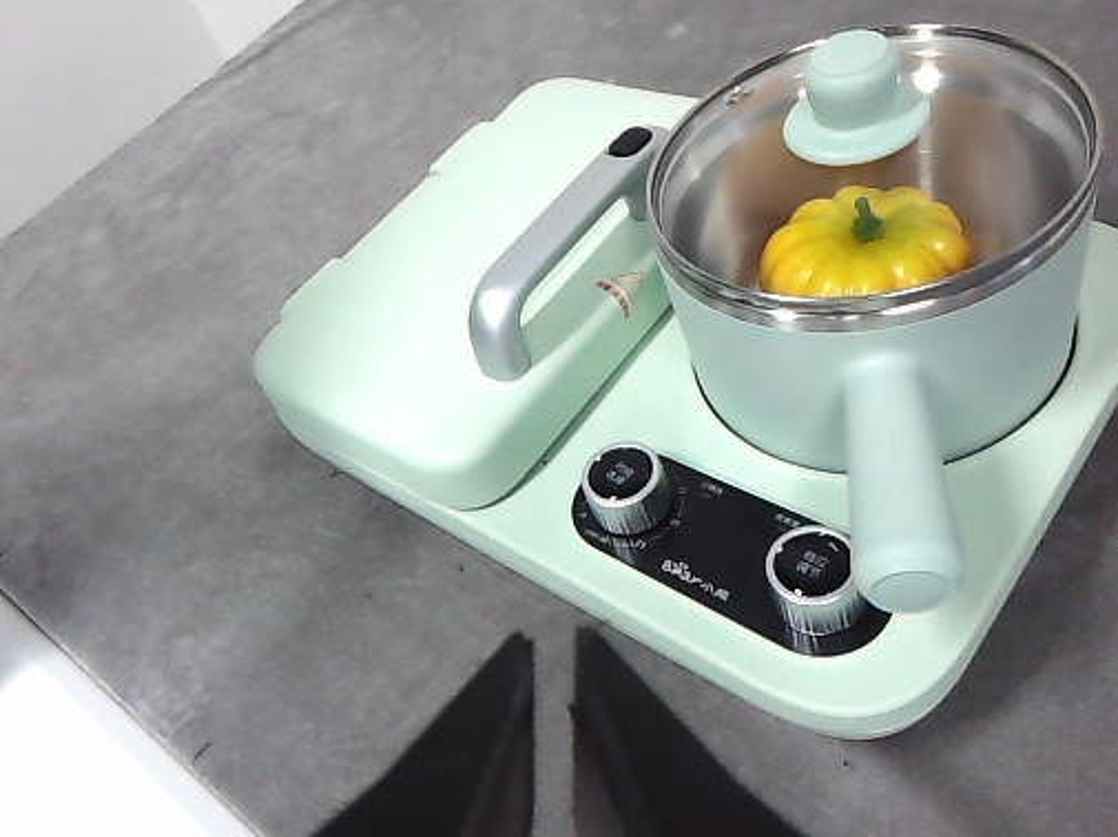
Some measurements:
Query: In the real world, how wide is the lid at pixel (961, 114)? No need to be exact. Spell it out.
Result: ten centimetres
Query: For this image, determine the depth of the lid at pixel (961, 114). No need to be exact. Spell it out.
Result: thirty-eight centimetres
